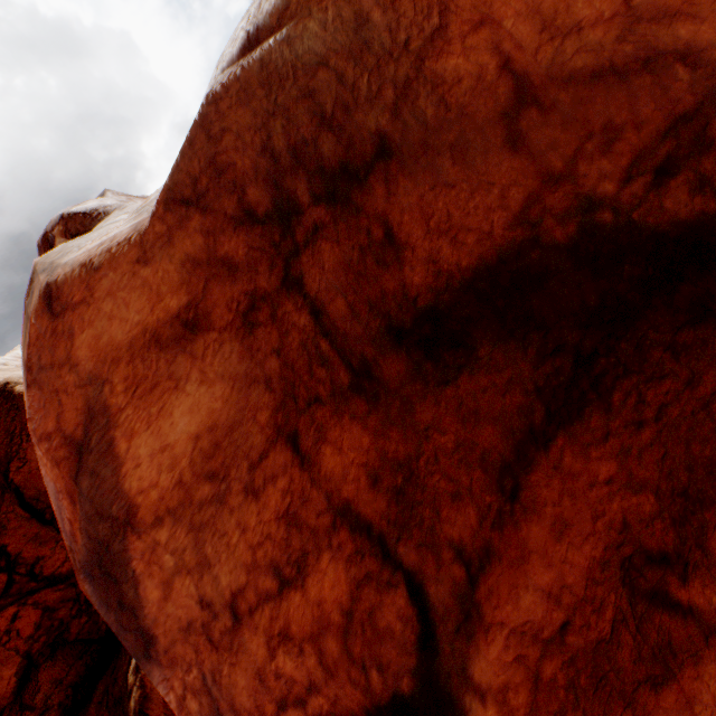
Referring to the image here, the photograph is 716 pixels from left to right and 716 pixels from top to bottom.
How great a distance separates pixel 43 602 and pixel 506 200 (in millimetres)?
16603

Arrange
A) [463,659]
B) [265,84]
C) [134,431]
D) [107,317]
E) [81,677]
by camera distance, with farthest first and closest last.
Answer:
1. [81,677]
2. [107,317]
3. [134,431]
4. [265,84]
5. [463,659]

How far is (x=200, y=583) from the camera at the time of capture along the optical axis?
2.88m

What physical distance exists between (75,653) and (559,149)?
54.9ft

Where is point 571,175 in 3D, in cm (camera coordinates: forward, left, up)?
(160, -95, 82)

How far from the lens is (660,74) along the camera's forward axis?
4.56 ft

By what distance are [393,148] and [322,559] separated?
2.48 m

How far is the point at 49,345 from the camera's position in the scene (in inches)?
145

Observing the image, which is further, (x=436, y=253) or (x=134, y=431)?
(x=134, y=431)

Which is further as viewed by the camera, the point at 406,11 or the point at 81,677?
the point at 81,677

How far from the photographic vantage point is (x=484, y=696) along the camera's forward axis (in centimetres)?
165

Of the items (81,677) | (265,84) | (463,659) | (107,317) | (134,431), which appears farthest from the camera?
(81,677)

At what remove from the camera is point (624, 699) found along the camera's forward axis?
1.36 meters

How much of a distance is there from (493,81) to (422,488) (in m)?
2.05

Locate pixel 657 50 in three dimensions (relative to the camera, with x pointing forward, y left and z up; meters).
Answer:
(1.38, -1.16, 1.19)

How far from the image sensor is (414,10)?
5.65 feet

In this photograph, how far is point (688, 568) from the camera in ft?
4.47

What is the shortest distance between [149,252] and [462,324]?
9.72ft

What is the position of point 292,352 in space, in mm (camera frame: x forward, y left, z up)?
(2652, 485, 37)

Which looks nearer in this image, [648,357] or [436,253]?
[648,357]

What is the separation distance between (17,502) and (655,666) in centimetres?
1704

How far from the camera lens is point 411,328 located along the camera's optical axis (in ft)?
6.64

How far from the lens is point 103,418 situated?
10.7ft
